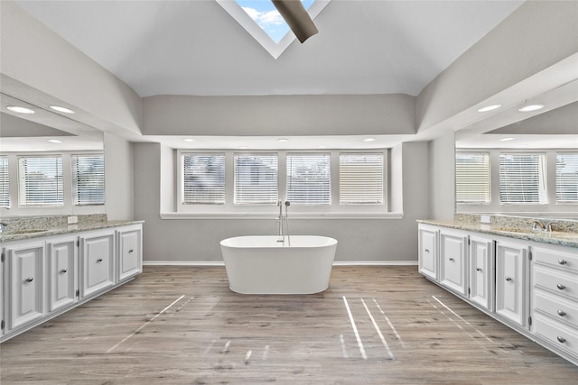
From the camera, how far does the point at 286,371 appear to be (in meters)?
1.79

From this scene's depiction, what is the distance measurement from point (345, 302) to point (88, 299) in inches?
108

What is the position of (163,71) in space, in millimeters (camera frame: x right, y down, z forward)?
(-1613, -1561, 3588)

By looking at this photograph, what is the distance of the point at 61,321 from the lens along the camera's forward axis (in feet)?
8.28

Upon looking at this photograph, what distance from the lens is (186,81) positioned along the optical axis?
377 cm

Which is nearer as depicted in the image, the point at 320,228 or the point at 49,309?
the point at 49,309

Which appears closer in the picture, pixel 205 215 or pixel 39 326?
pixel 39 326

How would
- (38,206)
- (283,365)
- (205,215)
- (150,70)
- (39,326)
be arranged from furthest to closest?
1. (205,215)
2. (150,70)
3. (38,206)
4. (39,326)
5. (283,365)

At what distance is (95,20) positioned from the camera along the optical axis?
261 cm

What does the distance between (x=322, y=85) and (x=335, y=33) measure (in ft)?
2.39

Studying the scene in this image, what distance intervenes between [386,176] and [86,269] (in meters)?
4.54

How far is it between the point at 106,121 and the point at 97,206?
1.11m

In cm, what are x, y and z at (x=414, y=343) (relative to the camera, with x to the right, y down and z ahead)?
(95, 115, 211)

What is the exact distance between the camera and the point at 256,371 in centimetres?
180

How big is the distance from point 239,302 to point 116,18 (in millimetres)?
3091

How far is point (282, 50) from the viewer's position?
334cm

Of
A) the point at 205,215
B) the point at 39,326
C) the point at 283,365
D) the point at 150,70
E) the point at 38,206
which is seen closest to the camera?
the point at 283,365

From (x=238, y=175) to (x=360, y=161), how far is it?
2222mm

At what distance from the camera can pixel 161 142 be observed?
4.52 m

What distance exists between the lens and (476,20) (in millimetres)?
2469

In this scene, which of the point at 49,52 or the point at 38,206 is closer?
the point at 49,52

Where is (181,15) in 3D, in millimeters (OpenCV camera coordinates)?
(-1147, -1898, 2982)

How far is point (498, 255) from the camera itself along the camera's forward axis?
240cm
